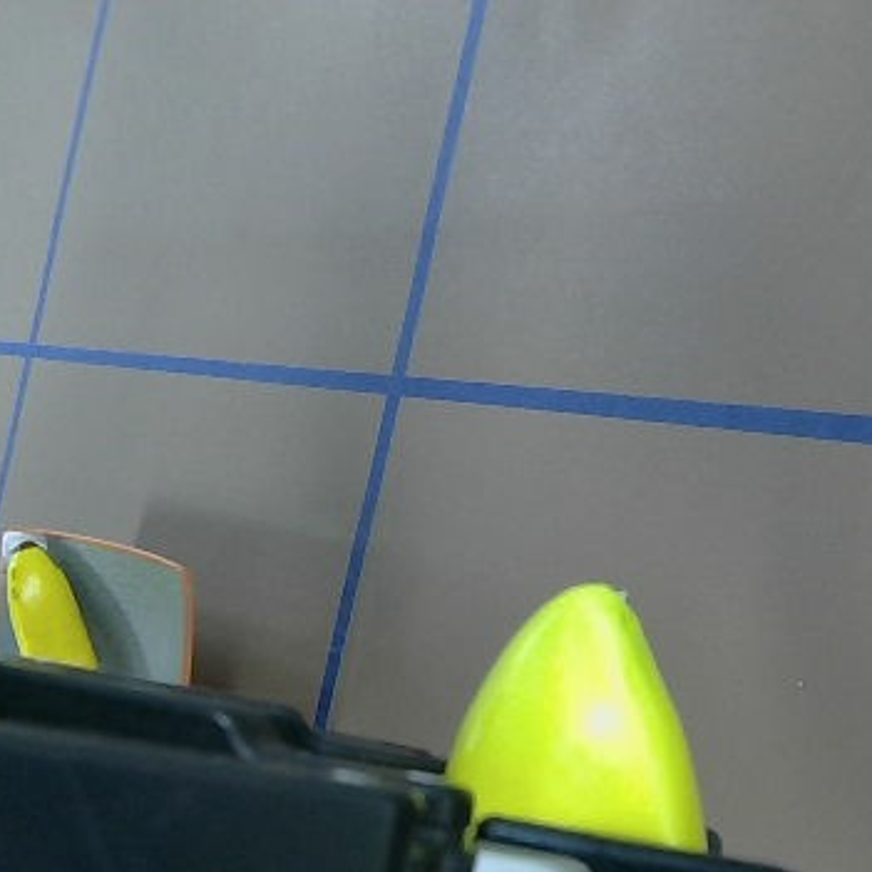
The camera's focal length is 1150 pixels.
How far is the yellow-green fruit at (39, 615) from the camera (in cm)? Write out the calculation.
True span ~ 3.7 cm
Edges: (13, 625), (76, 602)
Apparent span = sqrt((76 - 13)**2 + (625 - 602)**2) = 67 px
Distance = focal length * true span / apparent span = 1150 * 3.7 / 67 = 63.5 cm
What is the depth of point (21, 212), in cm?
88.4
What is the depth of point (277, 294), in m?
0.654
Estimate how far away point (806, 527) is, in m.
0.422
